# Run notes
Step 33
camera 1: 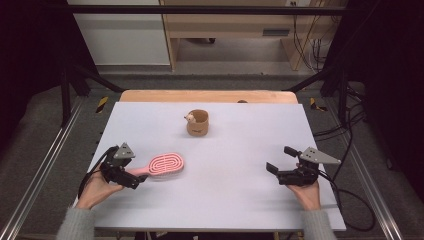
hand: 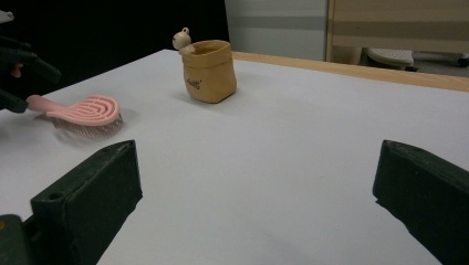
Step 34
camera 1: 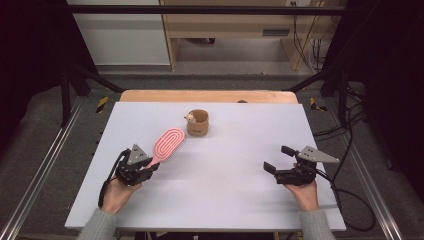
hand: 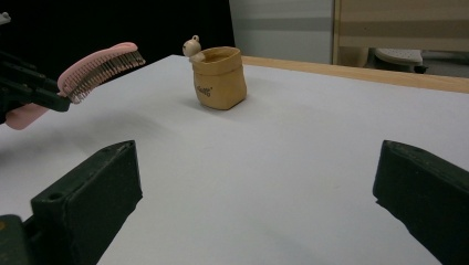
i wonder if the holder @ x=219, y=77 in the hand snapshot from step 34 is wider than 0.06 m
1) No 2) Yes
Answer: 2
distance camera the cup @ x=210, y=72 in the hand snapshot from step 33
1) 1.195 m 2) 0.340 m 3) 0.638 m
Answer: 2
